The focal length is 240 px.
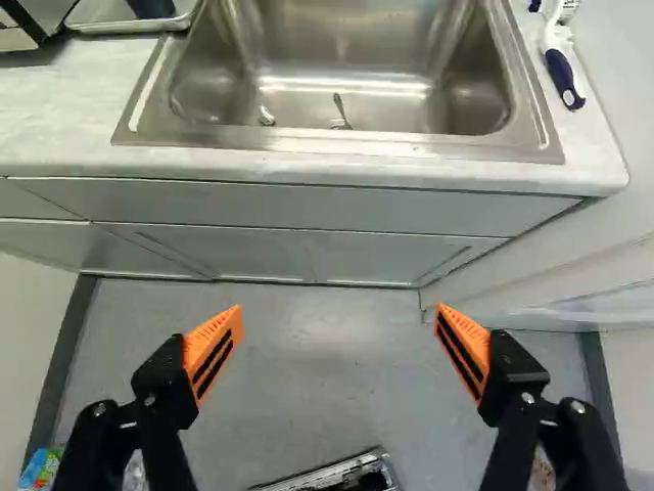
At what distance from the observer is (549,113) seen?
13.97 inches

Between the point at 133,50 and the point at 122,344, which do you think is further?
the point at 122,344

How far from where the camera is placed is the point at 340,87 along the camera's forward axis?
586 mm

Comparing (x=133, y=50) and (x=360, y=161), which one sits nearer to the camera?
(x=360, y=161)

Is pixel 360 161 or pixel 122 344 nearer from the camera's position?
pixel 360 161

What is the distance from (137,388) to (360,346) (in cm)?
98.1

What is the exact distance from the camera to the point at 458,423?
3.057ft

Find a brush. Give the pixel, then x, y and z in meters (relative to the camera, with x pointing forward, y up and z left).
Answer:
(562,77), at (0.357, 0.272, -0.345)

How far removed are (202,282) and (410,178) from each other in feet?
3.302

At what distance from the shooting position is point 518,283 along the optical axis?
51.3 centimetres

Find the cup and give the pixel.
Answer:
(152, 9)

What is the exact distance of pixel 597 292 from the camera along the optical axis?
35.4 cm

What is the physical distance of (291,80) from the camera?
23.00 inches

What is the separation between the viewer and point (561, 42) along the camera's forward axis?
379 mm

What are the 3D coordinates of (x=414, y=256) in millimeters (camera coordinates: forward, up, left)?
(658, -1, -211)

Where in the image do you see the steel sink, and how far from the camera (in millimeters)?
(337, 146), 336 millimeters

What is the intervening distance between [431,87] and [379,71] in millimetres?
129

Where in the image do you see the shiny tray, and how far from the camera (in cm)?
[123, 24], 37.7 cm

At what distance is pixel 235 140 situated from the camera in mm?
341

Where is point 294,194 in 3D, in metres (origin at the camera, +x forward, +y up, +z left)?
(0.384, 0.096, 0.065)

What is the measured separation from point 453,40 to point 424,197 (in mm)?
387
